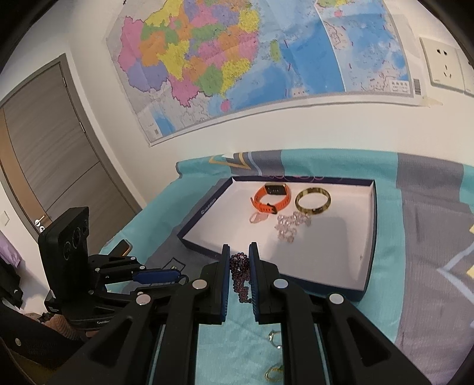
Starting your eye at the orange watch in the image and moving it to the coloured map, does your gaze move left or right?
left
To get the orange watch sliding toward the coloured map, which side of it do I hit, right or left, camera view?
right
